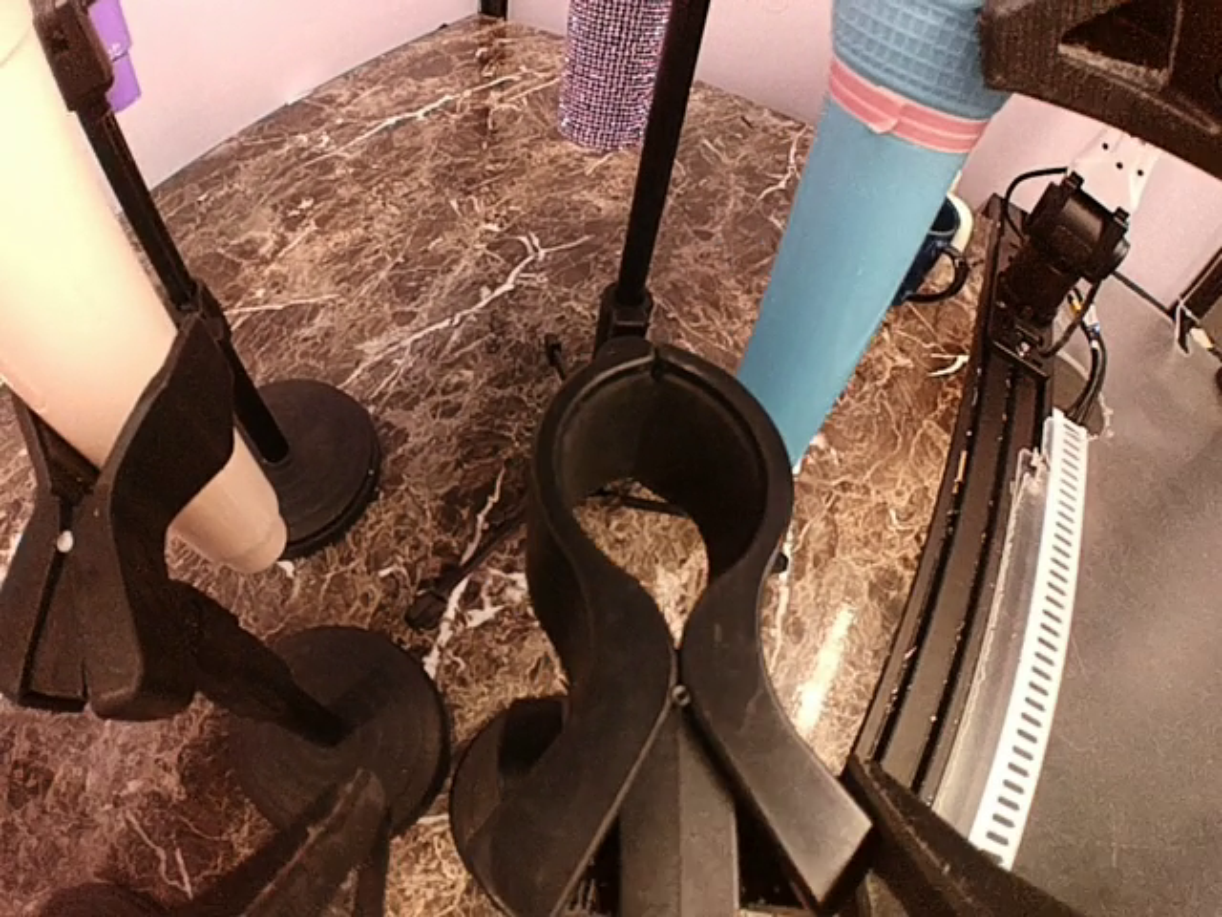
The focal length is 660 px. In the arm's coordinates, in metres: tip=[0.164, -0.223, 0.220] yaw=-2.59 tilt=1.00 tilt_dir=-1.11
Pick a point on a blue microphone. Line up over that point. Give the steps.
Blue microphone: at (852, 249)
Going straight down, the gripper lands at: (610, 808)
Offset right in the image: about 0.054 m
Offset up in the image: about 0.108 m
Image right, in the arm's axes = (cos(yaw), sin(yaw)) = (cos(-2.59), sin(-2.59)) = (-0.852, -0.524)
Image up, in the arm's axes = (-sin(yaw), cos(yaw)) = (0.524, -0.852)
Move = offset right * image right + offset up * image up = 0.054 * (-0.852, -0.524) + 0.108 * (0.524, -0.852) = (0.011, -0.120) m
New position = tip + move = (0.164, -0.223) + (0.011, -0.120) = (0.175, -0.343) m
Length of the move = sqrt(0.011^2 + (-0.120)^2) = 0.121 m
Lined up already (within 0.02 m)? 0.121 >= 0.02, so no
